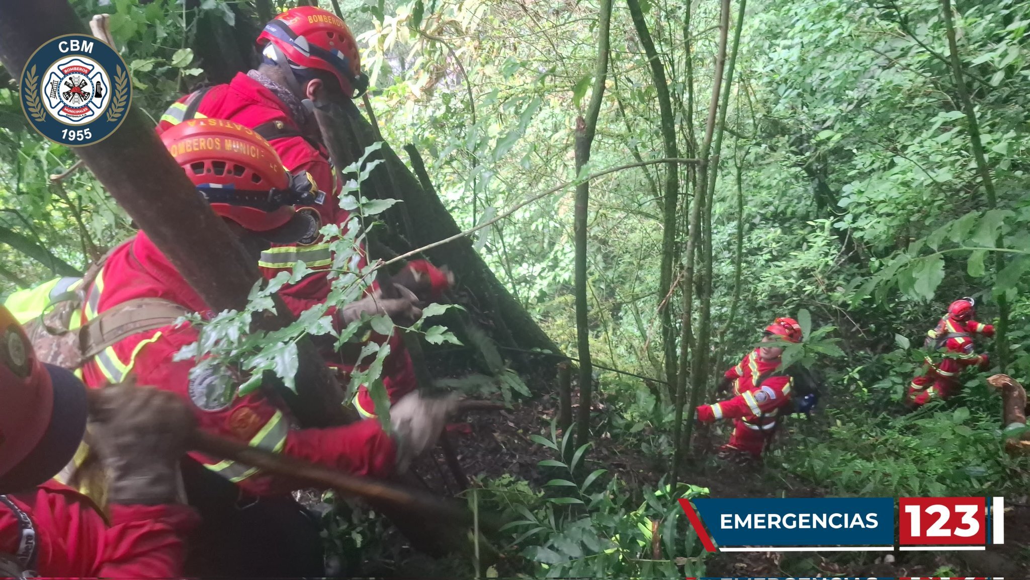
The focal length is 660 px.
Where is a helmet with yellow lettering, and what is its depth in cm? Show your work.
Pixel: (241, 176)
Edge pixels: (177, 125), (307, 228)
Size in the image = sqrt((307 - 177)^2 + (228 - 125)^2) = 166 px
Real size ≈ 30.3 cm
Distance = focal length * real size / size in the image = 660 * 30.3 / 166 = 120.5 cm
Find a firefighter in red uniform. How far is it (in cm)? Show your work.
Pixel: (293, 133)
Edge pixels: (269, 22), (371, 414)
Size in the image = sqrt((371 - 269)^2 + (414 - 22)^2) = 405 px
Real size ≈ 95.3 cm
Distance = focal length * real size / size in the image = 660 * 95.3 / 405 = 155.3 cm
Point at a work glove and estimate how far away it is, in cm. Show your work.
Pixel: (140, 442)
Edge pixels: (131, 382), (148, 504)
Size in the image = sqrt((148 - 131)^2 + (504 - 382)^2) = 123 px
Real size ≈ 18.5 cm
Distance = focal length * real size / size in the image = 660 * 18.5 / 123 = 99.3 cm
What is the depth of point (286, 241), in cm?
131.2
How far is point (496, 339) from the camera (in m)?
1.502
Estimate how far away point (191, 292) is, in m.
1.087
